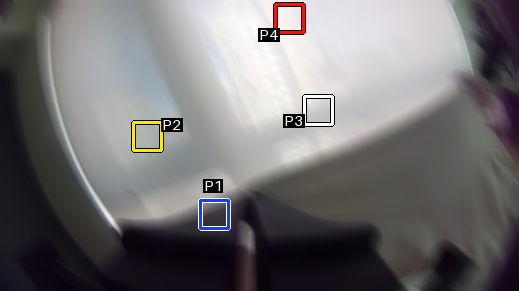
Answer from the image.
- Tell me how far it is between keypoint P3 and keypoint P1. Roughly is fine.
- 17 inches.
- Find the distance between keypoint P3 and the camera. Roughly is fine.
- 17 inches.
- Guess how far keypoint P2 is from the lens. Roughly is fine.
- 18 inches.
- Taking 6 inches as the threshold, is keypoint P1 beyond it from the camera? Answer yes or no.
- No.
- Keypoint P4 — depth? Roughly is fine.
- 15 inches.
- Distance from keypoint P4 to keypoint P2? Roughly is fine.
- 19 inches.
